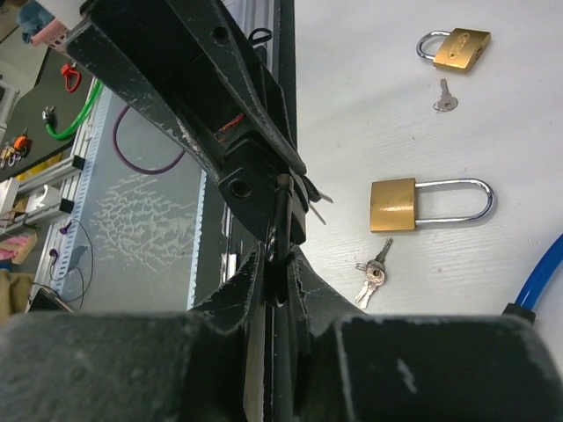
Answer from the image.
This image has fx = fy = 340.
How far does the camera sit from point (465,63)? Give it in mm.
Estimated at 365 mm.
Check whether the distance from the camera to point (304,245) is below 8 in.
no
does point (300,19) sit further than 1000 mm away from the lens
no
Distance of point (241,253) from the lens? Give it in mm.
Looks like 452 mm.
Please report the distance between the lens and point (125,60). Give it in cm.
16.8 cm, roughly.
